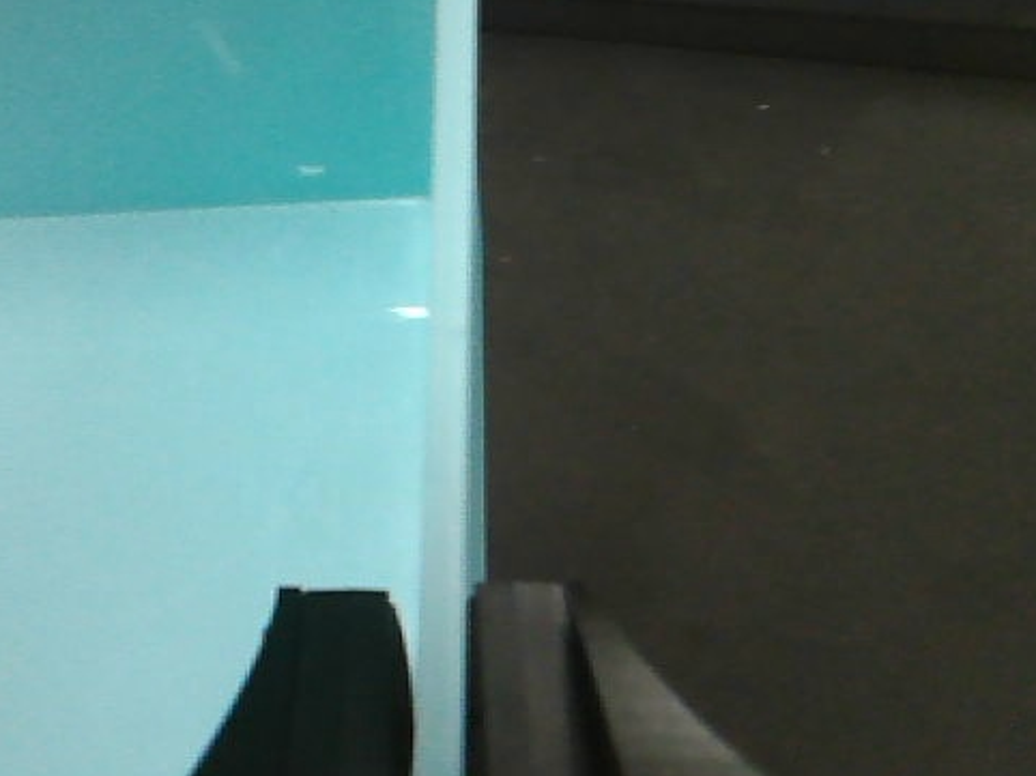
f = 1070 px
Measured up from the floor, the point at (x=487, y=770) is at 0.384 metres.
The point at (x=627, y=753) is 0.387 metres above the floor.
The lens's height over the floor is 0.468 metres.
